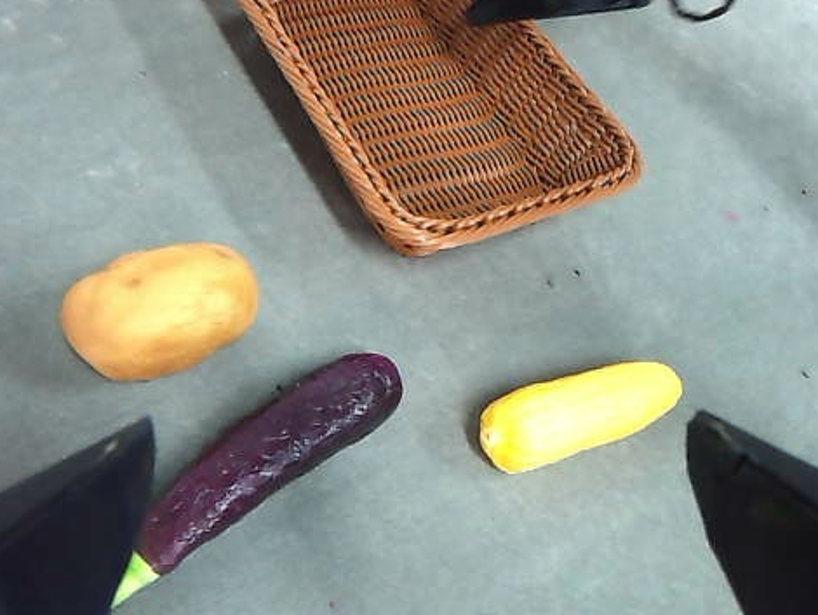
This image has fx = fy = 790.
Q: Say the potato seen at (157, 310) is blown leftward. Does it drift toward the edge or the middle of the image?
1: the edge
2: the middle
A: 1
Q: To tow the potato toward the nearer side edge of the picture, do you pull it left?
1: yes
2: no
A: 1
